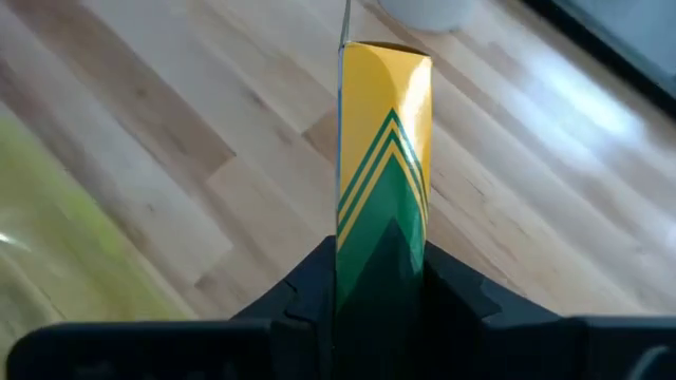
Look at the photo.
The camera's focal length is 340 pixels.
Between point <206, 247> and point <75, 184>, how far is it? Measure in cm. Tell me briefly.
I get 9.7 cm.
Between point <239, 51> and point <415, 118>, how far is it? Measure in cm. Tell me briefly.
I get 24.8 cm.
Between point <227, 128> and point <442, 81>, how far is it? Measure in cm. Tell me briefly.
I get 18.6 cm.
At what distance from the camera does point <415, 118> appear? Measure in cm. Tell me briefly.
Close to 7.8 cm.
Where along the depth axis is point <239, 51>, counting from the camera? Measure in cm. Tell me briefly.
It's roughly 28.1 cm from the lens.
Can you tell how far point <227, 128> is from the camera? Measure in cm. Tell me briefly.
Roughly 25.5 cm from the viewpoint.
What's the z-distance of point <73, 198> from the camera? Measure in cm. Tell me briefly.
The camera is 22.0 cm from point <73, 198>.
